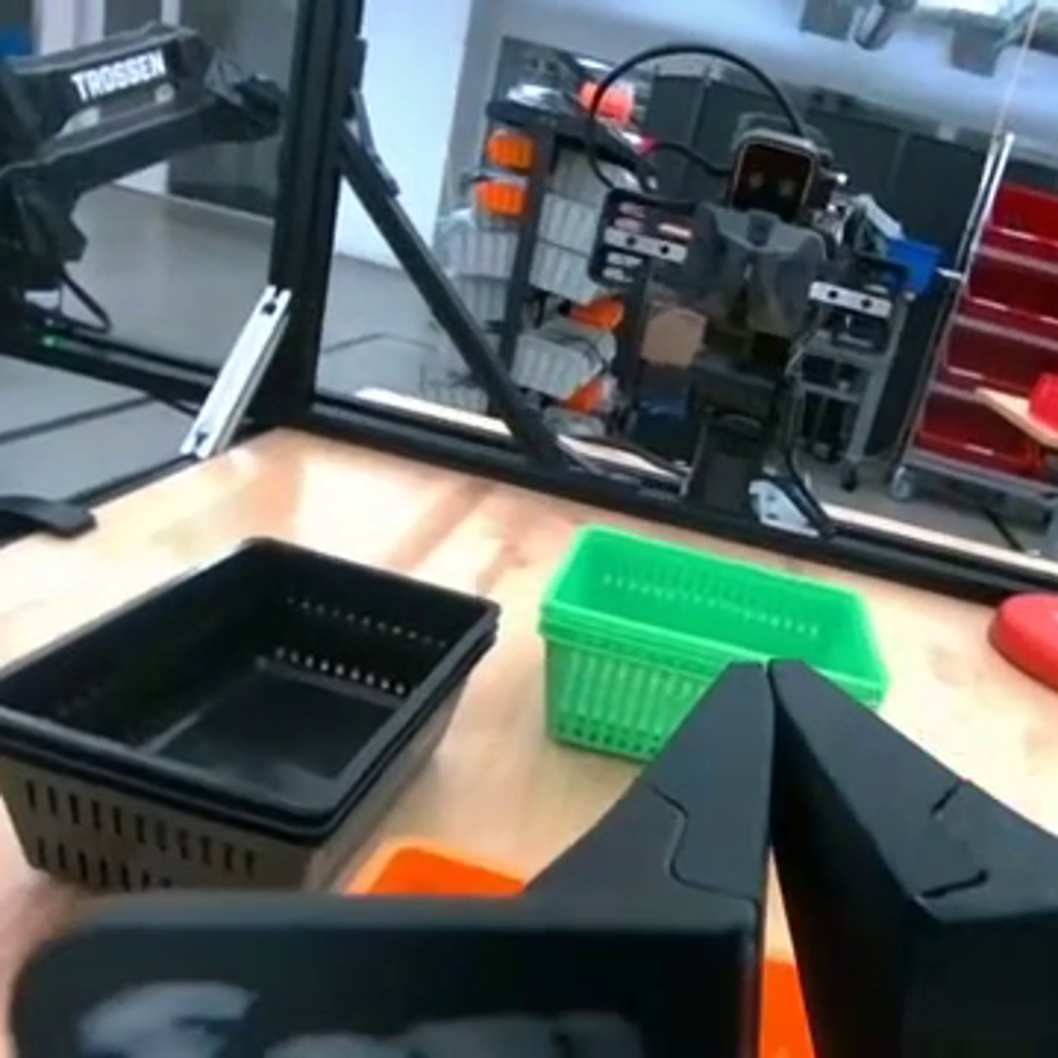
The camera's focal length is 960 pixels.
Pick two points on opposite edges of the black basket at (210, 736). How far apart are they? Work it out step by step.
Physical size ≈ 17.2 cm
Edge pixels: (25, 849), (492, 606)
Size in the image = √((492 − 25)² + (849 − 606)²) = 526 px
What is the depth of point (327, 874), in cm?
28.5
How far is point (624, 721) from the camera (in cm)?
41.8
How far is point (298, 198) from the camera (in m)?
0.688
